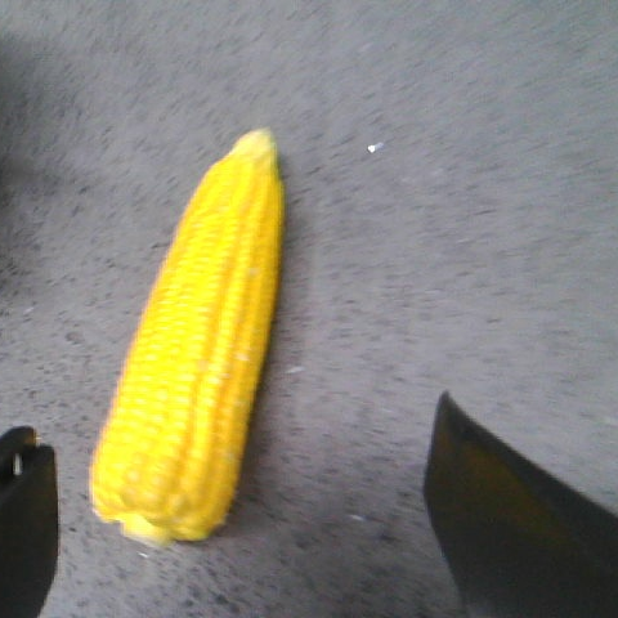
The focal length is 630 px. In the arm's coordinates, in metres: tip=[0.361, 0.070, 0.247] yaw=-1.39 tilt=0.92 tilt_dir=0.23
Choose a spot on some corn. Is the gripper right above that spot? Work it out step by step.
Corn: at (168, 457)
Spot straight below the gripper: (267, 576)
Offset right in the image: about -0.029 m
Offset up in the image: about 0.028 m
Image right, in the arm's axes = (cos(yaw), sin(yaw)) = (cos(-1.39), sin(-1.39)) = (0.180, -0.984)
Image up, in the arm's axes = (-sin(yaw), cos(yaw)) = (0.984, 0.180)
Move = offset right * image right + offset up * image up = -0.029 * (0.180, -0.984) + 0.028 * (0.984, 0.180) = (0.022, 0.034) m
New position = tip + move = (0.361, 0.070) + (0.022, 0.034) = (0.383, 0.104) m
Length of the move = sqrt(0.022^2 + 0.034^2) = 0.040 m
Lined up (within 0.02 m)? 0.040 >= 0.02, so no
